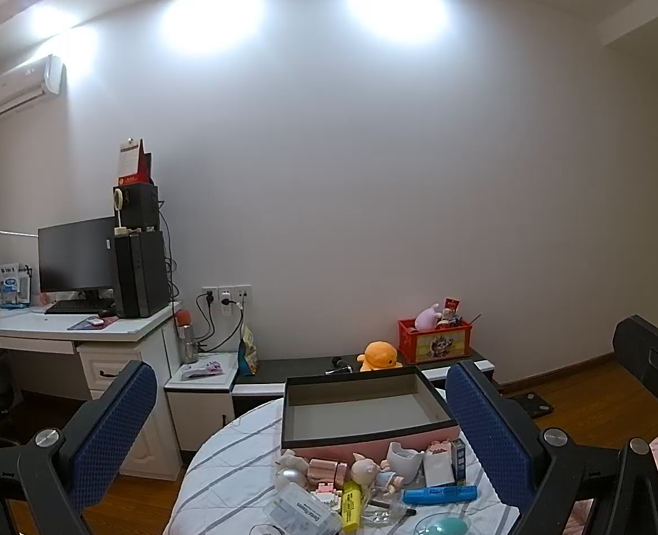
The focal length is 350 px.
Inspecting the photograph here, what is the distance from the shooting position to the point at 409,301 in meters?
1.765

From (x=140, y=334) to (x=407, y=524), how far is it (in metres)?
1.159

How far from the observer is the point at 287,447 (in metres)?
0.463

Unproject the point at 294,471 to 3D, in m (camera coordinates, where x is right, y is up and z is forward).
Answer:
(-0.042, -0.280, 0.420)

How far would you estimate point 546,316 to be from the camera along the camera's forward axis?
186.1 cm

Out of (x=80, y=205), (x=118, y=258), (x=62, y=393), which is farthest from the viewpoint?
(x=62, y=393)

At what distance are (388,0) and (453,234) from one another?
4.617ft

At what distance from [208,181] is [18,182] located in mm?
1367

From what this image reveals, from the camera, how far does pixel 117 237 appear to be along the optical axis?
126.3cm

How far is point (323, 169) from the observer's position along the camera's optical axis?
1656 mm

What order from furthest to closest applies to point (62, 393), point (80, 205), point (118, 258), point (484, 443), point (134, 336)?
point (62, 393) > point (80, 205) > point (118, 258) > point (134, 336) > point (484, 443)

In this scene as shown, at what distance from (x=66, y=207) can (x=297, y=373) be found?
5.176 feet

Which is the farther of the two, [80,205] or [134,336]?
[80,205]

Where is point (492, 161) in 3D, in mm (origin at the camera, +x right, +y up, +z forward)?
(916, 574, 1728)

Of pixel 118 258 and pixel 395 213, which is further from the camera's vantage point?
pixel 395 213

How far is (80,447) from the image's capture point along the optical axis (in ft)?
0.198

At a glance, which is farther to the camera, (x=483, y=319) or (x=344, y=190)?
(x=483, y=319)

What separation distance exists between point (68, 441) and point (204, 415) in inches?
58.24

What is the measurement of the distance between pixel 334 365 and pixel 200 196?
104.5cm

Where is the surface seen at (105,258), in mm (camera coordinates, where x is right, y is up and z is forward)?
(-1077, 40, 1440)

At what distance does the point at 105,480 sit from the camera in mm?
66

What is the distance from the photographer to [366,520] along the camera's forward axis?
0.355m

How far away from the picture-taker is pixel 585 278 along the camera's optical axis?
1.865 metres
